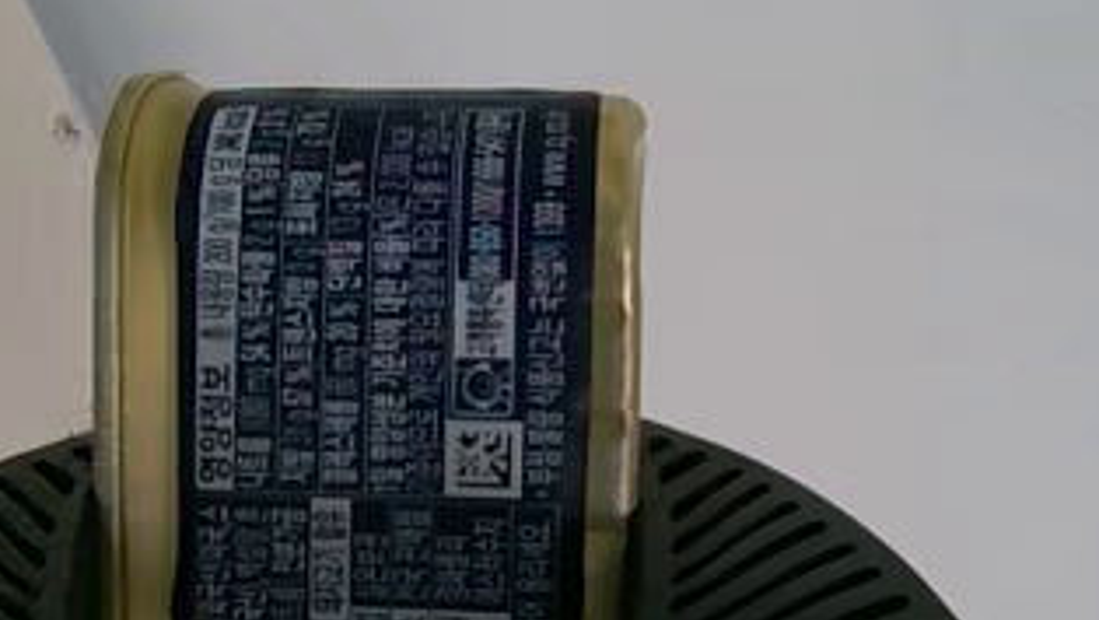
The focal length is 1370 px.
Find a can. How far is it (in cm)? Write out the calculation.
Location: (369, 292)
Edges: (104, 545), (622, 555)
Size in the image = sqrt((622 - 104)^2 + (555 - 545)^2) = 518 px
Real size: about 4.4 cm
Distance = focal length * real size / size in the image = 1370 * 4.4 / 518 = 11.6 cm
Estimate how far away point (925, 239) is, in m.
0.700
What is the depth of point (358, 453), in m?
0.115
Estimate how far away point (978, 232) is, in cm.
68.5
